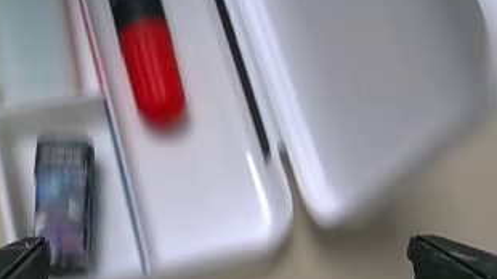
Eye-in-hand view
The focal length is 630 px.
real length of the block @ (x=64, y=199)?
That's around 4.1 cm.
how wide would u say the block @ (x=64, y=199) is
I'd say 1.7 cm.
